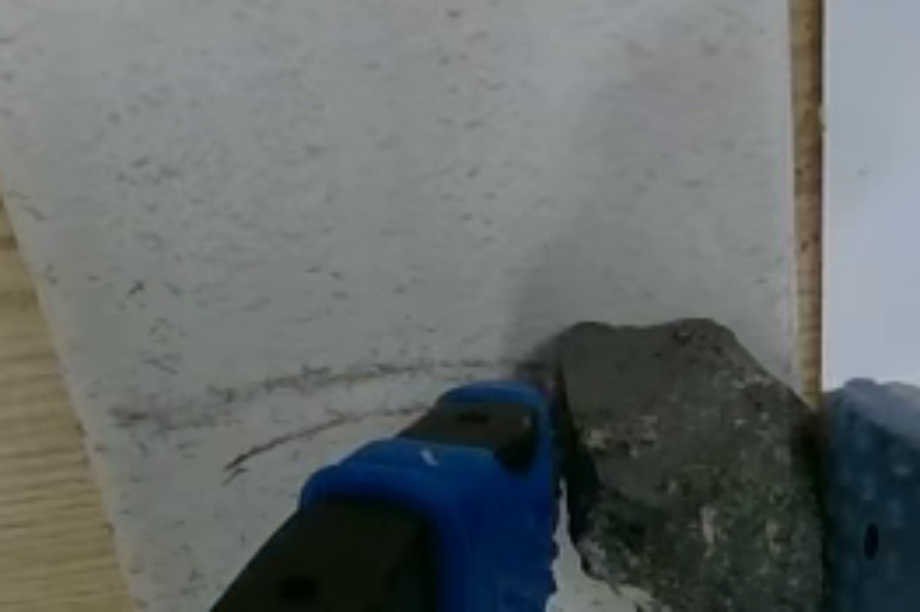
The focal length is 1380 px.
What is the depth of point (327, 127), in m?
0.10
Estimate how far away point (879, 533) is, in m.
0.12
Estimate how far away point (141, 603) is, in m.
0.12
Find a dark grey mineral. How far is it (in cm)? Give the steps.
Location: (694, 480)
Endpoints: (568, 503), (816, 485)
Size in the image = sqrt((816 - 568)^2 + (503 - 485)^2) = 249 px
True size: about 2.2 cm
Depth = focal length * true size / size in the image = 1380 * 2.2 / 249 = 12.2 cm
